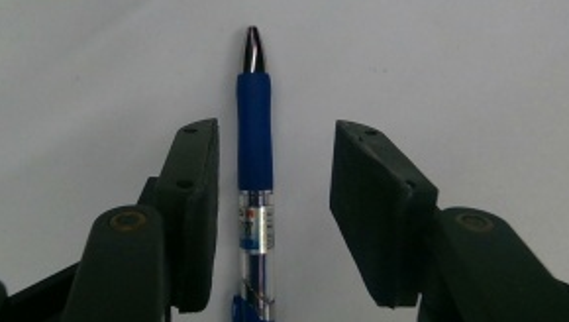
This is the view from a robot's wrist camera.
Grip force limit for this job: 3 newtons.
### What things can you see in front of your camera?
A blue pen, two dark gripper fingers, a pale surface

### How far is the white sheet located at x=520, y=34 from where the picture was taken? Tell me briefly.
16.9 cm from the camera.

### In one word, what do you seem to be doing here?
Grasping

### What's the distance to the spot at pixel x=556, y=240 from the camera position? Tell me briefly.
The spot at pixel x=556, y=240 sits about 17.6 cm away.

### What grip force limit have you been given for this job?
My grip force limit is 3 newtons.

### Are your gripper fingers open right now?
Yes, my gripper fingers are open.

